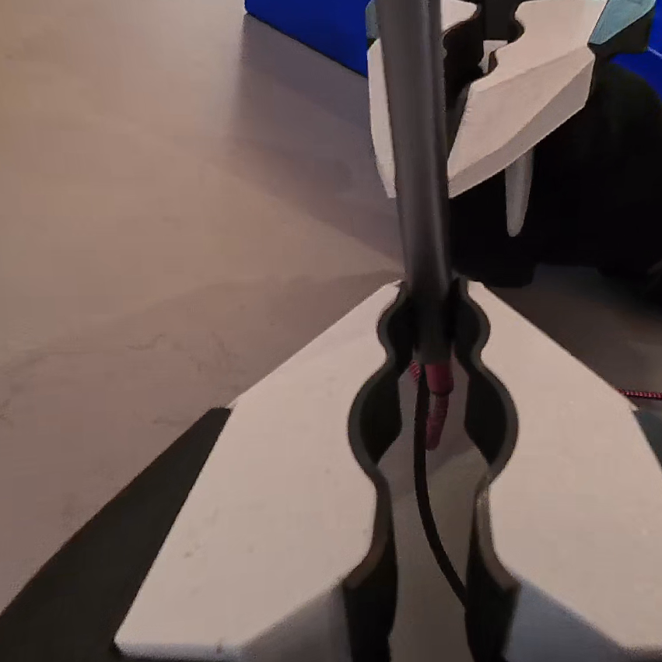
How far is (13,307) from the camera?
26.3 cm

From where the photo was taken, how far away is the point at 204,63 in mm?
371

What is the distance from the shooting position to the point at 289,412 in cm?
9.6

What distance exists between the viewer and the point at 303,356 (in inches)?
4.28

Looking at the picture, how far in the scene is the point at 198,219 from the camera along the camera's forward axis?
12.12 inches

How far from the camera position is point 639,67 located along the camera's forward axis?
12.14 inches

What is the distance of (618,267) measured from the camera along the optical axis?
0.31 m

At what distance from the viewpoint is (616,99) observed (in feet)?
0.80

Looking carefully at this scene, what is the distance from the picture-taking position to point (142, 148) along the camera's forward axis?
1.063 feet
